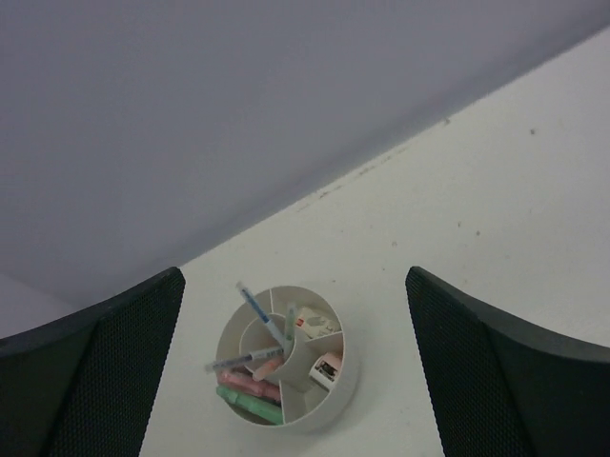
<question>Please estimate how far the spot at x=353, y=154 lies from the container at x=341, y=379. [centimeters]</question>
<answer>38.6 centimeters</answer>
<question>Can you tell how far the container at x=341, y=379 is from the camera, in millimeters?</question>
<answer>361 millimeters</answer>
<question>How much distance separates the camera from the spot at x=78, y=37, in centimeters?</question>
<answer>37.3 centimeters</answer>
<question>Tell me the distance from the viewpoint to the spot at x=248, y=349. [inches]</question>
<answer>14.9 inches</answer>
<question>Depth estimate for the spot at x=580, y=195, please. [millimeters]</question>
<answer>464 millimeters</answer>
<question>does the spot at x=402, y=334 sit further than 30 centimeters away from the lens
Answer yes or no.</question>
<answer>yes</answer>
